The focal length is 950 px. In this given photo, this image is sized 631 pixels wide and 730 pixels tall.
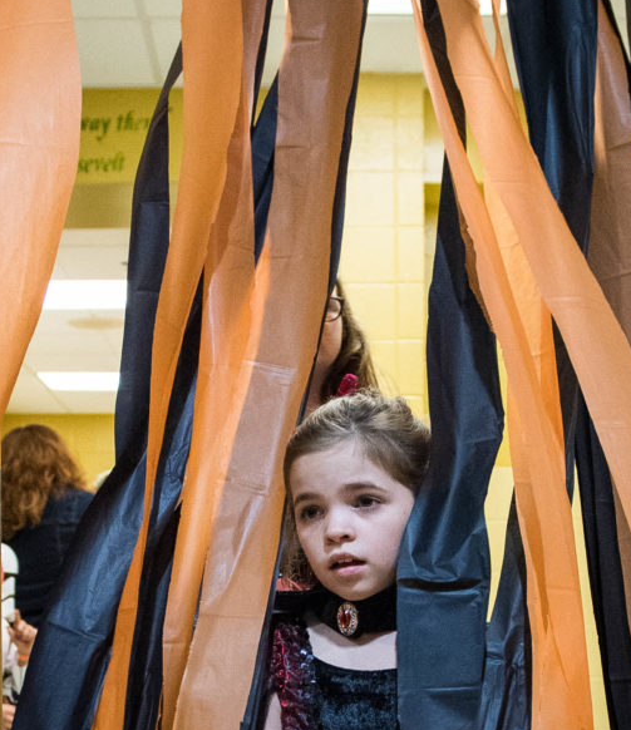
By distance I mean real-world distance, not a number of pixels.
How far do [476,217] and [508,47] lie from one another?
2.37m

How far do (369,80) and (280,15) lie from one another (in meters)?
0.42

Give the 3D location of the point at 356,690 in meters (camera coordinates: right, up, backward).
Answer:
(0.04, -0.30, -0.86)

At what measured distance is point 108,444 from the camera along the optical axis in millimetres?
8206

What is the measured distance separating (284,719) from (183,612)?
0.74 ft

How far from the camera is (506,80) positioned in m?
0.74

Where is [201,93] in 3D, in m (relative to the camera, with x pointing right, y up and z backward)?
(-0.08, 0.20, -0.70)

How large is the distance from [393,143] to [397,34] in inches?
12.7

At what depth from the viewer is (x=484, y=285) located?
2.18 ft

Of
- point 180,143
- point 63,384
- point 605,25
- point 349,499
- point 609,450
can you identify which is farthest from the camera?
point 63,384

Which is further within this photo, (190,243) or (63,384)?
(63,384)

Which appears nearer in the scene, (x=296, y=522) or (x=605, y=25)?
(x=605, y=25)

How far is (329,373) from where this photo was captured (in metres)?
1.27

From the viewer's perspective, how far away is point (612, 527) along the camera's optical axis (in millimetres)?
700

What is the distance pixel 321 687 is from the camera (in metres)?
0.87

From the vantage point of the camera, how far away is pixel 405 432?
94cm

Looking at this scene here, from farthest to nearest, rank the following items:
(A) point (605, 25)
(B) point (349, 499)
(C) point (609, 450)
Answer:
(B) point (349, 499) → (A) point (605, 25) → (C) point (609, 450)

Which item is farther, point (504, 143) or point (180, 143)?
point (180, 143)

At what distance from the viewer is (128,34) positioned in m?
2.83

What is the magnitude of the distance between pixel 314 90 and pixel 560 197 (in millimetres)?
215

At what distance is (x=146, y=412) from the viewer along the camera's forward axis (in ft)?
2.36

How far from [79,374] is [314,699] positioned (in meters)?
6.26

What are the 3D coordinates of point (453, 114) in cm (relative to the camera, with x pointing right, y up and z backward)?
(11, 20, -76)
